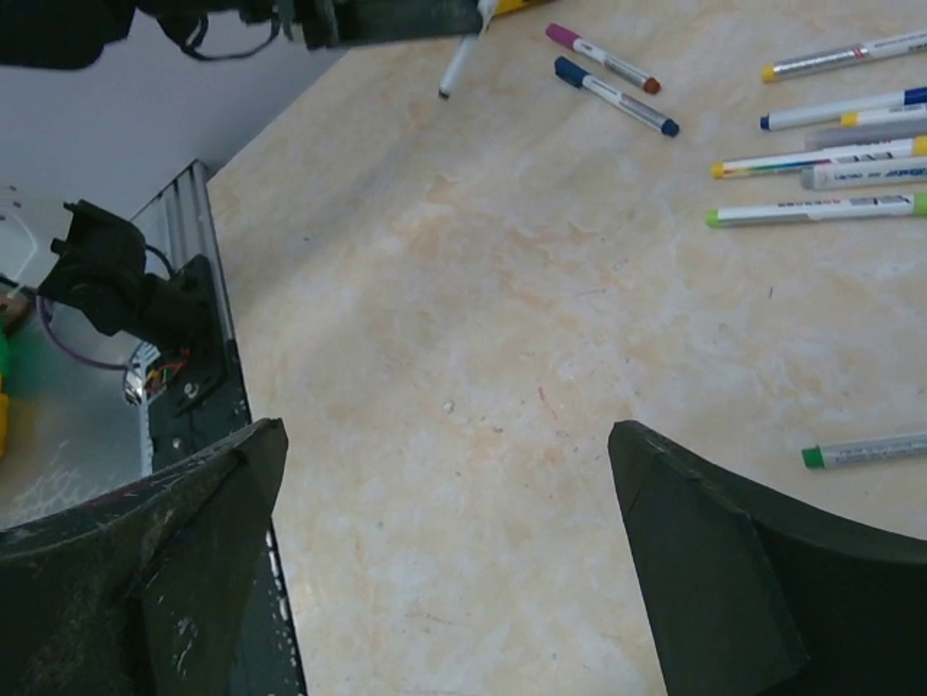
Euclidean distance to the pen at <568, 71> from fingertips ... 400 mm
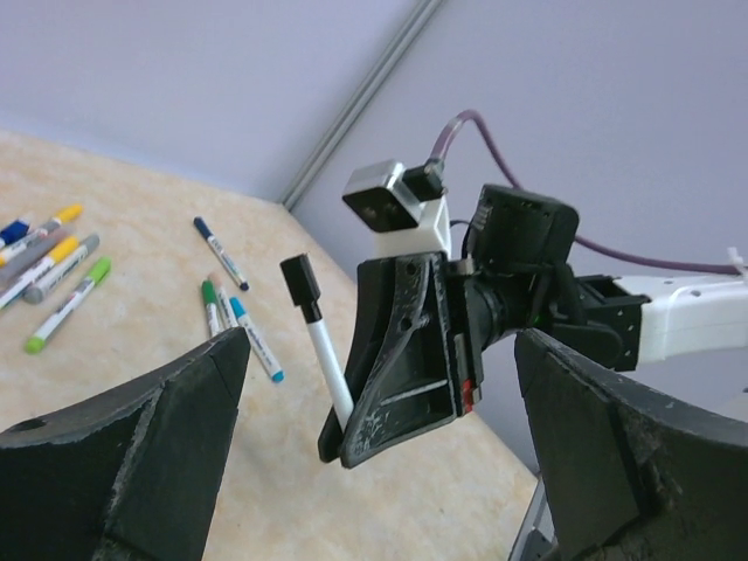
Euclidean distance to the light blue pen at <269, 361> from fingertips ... 366 mm
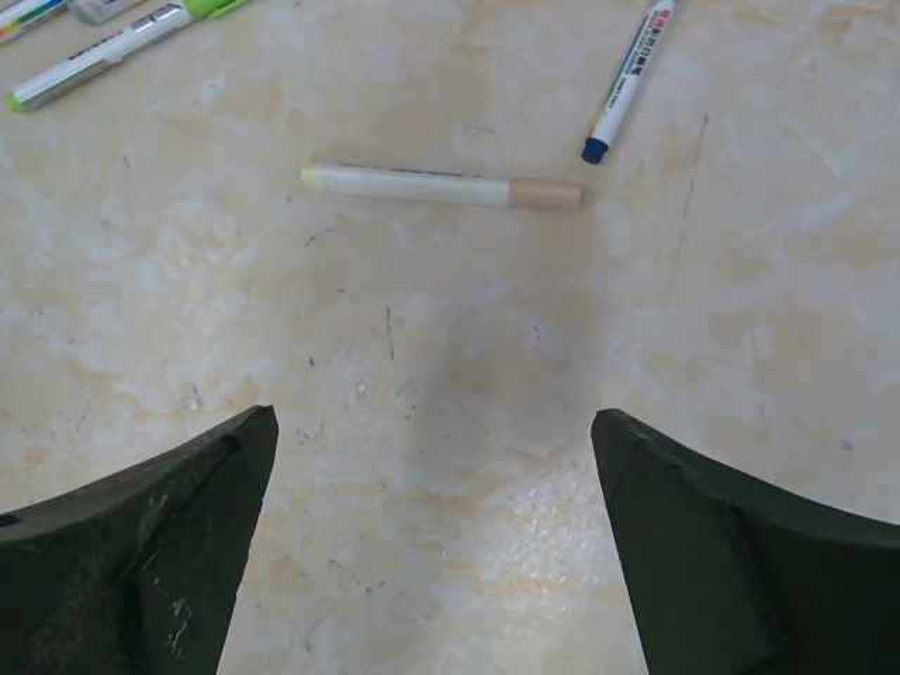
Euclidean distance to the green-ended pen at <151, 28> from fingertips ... 235 mm
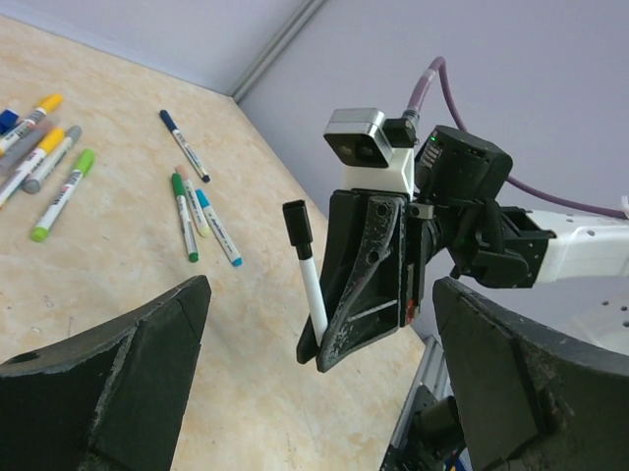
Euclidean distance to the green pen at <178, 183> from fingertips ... 399 mm
